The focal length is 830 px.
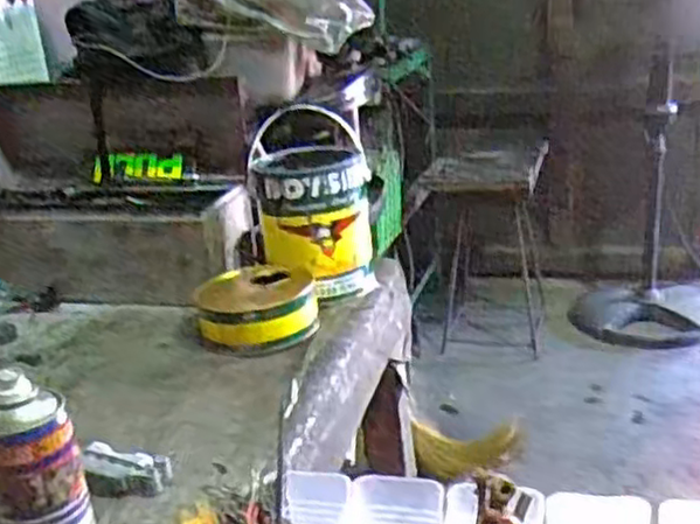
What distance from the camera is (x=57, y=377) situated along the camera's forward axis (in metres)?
1.019

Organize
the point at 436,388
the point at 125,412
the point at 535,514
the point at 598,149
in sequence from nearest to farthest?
1. the point at 535,514
2. the point at 125,412
3. the point at 436,388
4. the point at 598,149

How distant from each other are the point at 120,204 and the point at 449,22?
1.421 meters

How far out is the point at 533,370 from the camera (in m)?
2.153

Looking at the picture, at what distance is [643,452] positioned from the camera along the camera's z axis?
68.49 inches

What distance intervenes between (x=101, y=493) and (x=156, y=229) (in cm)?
55.2

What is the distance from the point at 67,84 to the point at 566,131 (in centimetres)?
142.9

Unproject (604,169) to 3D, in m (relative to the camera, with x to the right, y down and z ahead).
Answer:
(0.730, -0.264, 2.386)

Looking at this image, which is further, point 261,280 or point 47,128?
point 47,128

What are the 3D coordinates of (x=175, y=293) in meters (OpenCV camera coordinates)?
(-0.267, 0.049, 1.284)

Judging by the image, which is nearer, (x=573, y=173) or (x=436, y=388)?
(x=436, y=388)

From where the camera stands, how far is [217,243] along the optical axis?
125.1 cm

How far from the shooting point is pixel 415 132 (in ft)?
7.541

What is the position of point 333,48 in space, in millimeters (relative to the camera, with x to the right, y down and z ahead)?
(-27, -352, 1387)

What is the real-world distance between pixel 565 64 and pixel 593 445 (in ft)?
3.938

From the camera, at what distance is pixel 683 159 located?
90.29 inches

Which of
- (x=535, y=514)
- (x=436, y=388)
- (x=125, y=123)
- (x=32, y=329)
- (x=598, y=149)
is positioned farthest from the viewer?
(x=598, y=149)

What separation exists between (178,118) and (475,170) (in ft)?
2.890

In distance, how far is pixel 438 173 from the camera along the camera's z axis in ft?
6.874

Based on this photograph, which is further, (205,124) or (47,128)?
(47,128)

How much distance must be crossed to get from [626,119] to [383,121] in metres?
0.780

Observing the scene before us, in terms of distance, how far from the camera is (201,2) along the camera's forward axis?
140.8 centimetres

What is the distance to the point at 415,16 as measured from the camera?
97.90 inches
